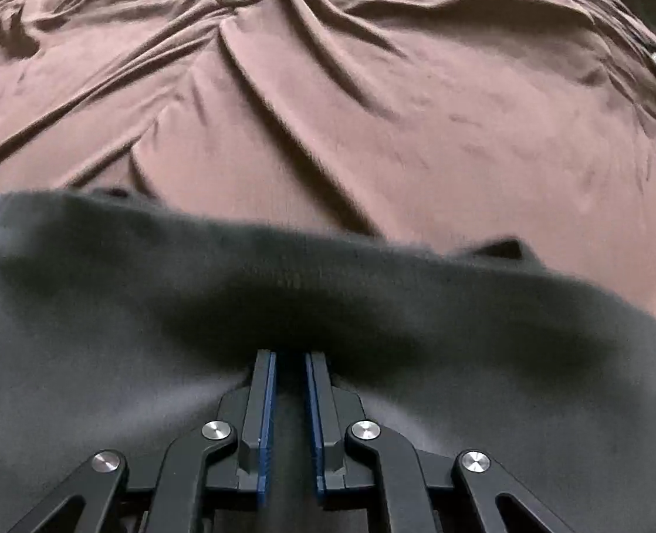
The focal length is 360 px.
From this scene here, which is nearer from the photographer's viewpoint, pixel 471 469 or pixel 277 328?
pixel 471 469

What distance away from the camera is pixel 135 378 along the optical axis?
4.95 inches

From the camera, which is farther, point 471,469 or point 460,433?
point 460,433

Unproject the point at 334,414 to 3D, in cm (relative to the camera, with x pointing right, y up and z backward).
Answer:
(0.2, -3.8, -9.2)

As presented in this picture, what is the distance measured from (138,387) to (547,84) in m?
0.38

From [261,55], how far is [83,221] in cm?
18.6

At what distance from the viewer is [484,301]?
139 mm

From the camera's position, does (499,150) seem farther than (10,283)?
Yes

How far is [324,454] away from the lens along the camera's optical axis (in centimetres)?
8.0

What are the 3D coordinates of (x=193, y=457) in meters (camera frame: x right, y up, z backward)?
(-0.030, -0.044, -0.073)

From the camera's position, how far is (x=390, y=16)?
279 mm

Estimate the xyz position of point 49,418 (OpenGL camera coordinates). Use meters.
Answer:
(-0.111, -0.062, -0.110)

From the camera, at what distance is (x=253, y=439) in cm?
8.1

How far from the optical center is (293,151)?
0.21m

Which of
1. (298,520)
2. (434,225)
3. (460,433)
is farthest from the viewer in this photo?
(434,225)

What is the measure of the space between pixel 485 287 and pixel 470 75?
8.19 inches

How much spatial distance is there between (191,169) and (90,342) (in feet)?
0.36

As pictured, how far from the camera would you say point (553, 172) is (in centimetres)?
22.7

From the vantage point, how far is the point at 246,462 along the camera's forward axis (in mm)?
76

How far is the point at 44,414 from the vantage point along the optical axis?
11.1 cm

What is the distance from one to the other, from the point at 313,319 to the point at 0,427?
147 mm

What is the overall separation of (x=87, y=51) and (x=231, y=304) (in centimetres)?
31.8

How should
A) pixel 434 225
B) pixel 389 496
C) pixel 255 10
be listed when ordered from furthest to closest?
1. pixel 255 10
2. pixel 434 225
3. pixel 389 496
